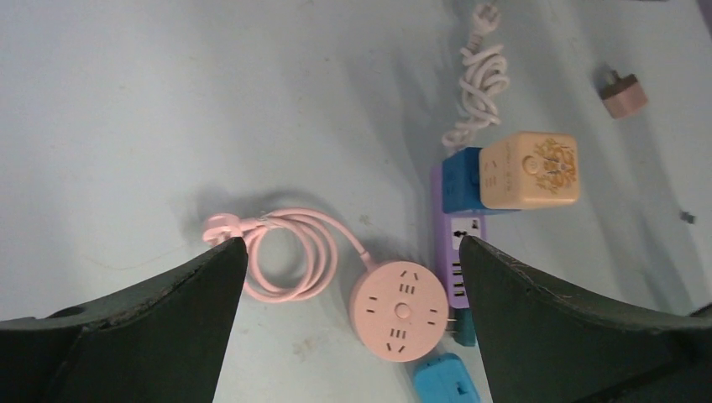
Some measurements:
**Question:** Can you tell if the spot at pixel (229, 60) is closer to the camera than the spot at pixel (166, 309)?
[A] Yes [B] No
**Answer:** [B]

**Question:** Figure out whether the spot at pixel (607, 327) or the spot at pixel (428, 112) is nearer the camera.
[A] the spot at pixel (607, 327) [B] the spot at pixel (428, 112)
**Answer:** [A]

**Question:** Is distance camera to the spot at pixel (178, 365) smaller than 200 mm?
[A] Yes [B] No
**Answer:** [A]

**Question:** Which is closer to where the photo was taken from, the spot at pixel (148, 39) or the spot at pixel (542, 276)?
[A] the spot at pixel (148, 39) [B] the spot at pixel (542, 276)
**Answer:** [B]

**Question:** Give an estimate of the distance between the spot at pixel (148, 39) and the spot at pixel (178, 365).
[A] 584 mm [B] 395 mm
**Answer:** [B]

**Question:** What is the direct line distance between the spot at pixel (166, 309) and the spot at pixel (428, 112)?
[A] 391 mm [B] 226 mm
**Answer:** [A]

